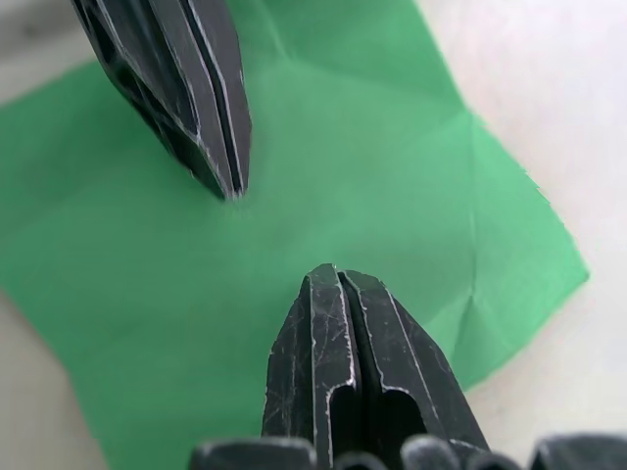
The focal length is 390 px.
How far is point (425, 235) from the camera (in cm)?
11.7
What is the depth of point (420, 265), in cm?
11.4
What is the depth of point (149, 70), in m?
0.09
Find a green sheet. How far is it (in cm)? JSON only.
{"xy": [425, 191], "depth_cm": 12.2}
